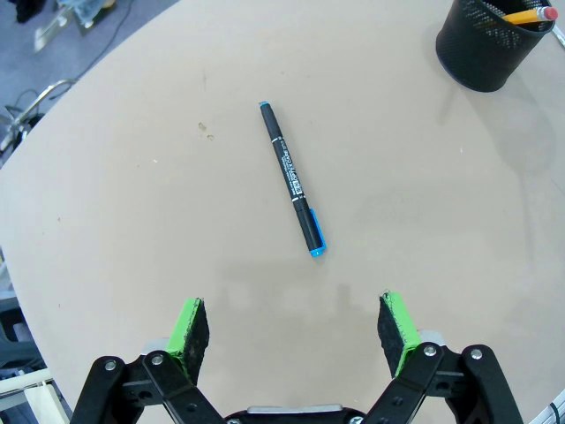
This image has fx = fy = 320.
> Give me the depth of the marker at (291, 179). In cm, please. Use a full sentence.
The marker at (291, 179) has a depth from the camera of 24.4 cm.
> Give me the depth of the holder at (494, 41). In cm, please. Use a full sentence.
The z-distance from the camera to the holder at (494, 41) is 17.2 cm.
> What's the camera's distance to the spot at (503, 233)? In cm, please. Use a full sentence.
From where the picture was taken, the spot at (503, 233) is about 22.3 cm away.
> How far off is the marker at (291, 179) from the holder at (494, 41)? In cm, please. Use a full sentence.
From the holder at (494, 41) to the marker at (291, 179) it is 19.2 cm.
